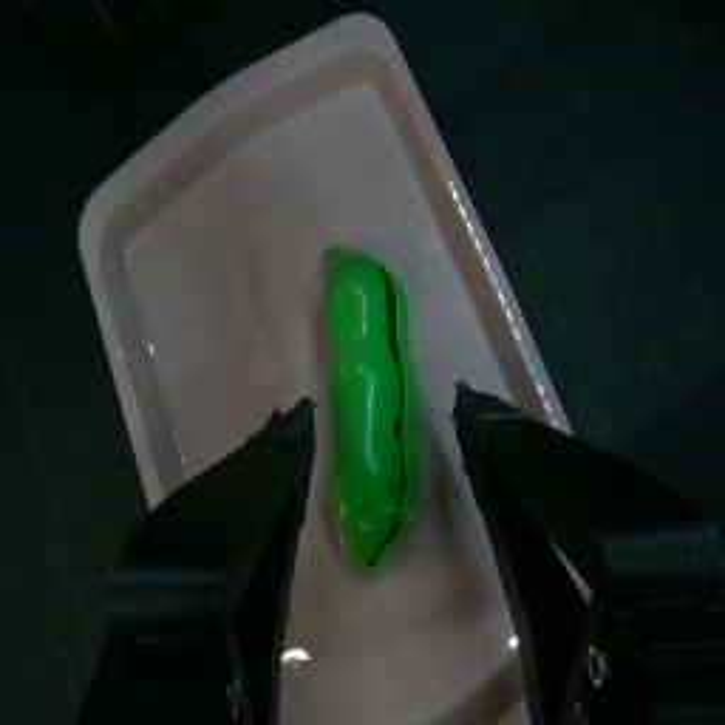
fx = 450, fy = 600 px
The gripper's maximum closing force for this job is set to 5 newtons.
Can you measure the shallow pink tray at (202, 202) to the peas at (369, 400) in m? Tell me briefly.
0.12 m

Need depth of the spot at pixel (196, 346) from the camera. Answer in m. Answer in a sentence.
I'd say 0.20 m.

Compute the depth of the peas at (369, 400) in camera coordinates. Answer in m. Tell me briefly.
Somewhere near 0.16 m.

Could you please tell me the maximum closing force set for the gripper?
The maximum closing force is set to 5 newtons.

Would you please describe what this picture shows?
A glossy green toy-like pea pod lies in a shallow pale tray on a dark surface, with two black gripper fingers reaching in from the bottom.

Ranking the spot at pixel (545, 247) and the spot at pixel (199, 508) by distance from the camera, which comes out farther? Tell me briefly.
the spot at pixel (545, 247)

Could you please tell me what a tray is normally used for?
Holding or carrying items

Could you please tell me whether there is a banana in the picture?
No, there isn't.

